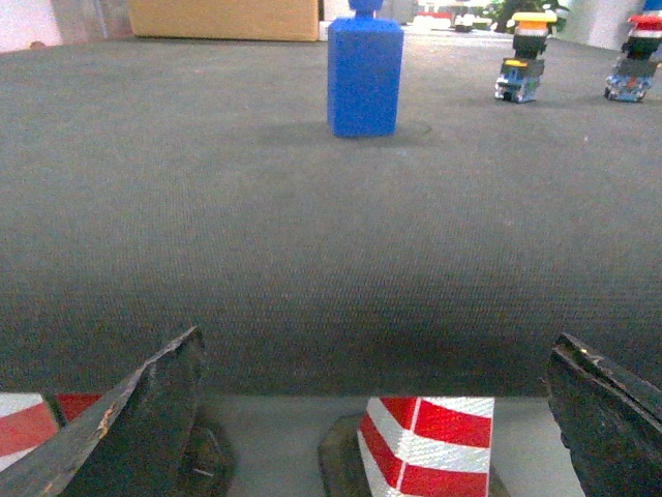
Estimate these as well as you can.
- Need depth of pixel (635, 86) from the camera. (Unit: mm) Reply in plain English.
- 424 millimetres.
- How far is pixel (418, 342) from me, looking through this camera? (Unit: mm) Reply in plain English.
- It's 167 millimetres away.
- Quick one: depth of pixel (197, 101)? (Unit: mm) Reply in plain English.
- I'd say 411 millimetres.
- Check if pixel (167, 471) is closer to camera than pixel (453, 369). (yes/no)
- yes
